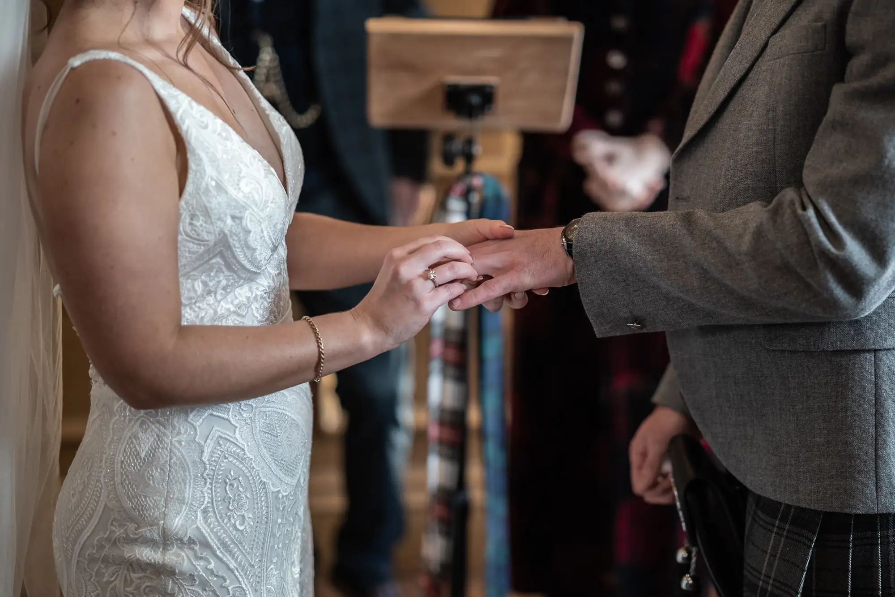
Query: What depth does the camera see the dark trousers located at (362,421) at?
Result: 290.3 centimeters
